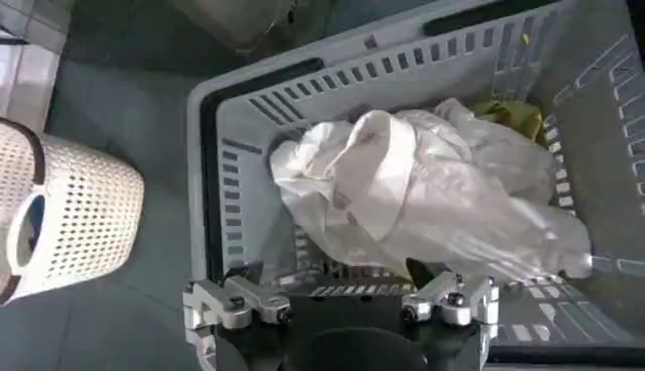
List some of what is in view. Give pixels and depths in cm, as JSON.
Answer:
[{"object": "grey laundry basket", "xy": [217, 202], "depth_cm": 36.6}]

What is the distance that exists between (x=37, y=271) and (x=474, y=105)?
2.152ft

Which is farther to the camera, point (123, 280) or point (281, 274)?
point (123, 280)

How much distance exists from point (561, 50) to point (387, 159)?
0.195 metres

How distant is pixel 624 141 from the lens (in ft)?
0.882

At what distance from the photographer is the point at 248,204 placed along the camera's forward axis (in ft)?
1.351

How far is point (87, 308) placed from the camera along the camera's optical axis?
27.51 inches

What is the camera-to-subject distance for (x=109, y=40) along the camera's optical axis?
2.586 feet

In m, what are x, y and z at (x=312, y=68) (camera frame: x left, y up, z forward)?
(0.010, 0.121, 0.330)

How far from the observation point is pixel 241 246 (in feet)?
1.264

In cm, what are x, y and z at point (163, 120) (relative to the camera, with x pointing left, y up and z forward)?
(33.1, 14.3, 68.6)

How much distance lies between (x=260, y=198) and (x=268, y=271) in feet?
0.310

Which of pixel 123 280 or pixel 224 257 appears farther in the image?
pixel 123 280

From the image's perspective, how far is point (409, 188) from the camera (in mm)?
379

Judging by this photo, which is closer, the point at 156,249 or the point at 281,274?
the point at 281,274

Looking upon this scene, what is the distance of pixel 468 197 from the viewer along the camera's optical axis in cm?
36.1

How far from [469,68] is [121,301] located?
0.731 metres

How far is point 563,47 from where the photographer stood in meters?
0.312
